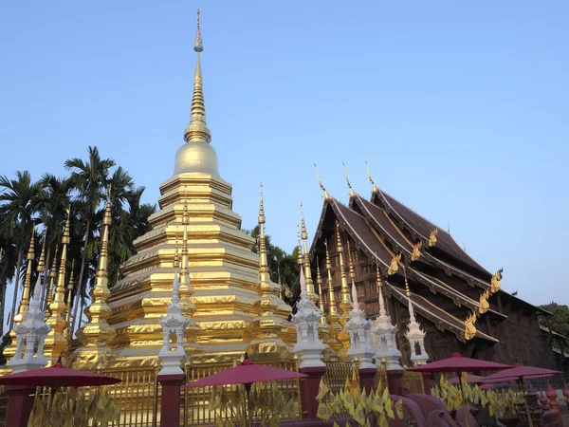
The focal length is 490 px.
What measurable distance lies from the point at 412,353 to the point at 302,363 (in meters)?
8.31

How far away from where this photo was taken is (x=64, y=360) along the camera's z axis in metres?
10.5

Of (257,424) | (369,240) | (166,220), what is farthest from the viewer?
(369,240)

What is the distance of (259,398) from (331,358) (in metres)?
4.53

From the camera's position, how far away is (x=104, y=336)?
10.6 m

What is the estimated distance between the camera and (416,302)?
22422 mm

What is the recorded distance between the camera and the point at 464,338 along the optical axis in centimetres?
1967

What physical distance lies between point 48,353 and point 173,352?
3.95 m

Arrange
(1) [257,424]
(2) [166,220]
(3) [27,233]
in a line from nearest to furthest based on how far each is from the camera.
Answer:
(1) [257,424] < (2) [166,220] < (3) [27,233]

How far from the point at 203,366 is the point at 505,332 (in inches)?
761

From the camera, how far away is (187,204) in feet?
48.2

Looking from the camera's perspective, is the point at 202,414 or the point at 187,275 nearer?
the point at 202,414

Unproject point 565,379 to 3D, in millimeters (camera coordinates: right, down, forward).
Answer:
(17582, 10347, 30734)

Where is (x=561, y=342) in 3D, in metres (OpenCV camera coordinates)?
(19.28, 8.93, 34.16)

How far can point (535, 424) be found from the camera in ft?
38.6

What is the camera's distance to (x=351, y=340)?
11.4m

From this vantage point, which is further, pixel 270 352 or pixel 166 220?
pixel 166 220

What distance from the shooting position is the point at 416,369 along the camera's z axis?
9742 mm

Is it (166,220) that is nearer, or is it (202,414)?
(202,414)

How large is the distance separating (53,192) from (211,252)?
1229 centimetres

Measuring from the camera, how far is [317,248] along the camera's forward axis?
28766mm

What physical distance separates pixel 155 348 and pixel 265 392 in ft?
14.2

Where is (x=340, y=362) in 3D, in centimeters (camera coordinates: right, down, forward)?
(119, 314, 1038)
